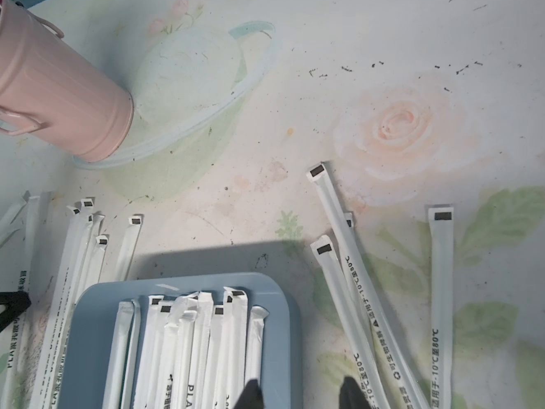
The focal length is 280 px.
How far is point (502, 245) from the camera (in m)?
0.175
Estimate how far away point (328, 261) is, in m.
0.205
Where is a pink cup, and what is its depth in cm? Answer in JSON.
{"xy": [33, 85], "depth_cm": 24.1}
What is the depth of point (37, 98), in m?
0.248
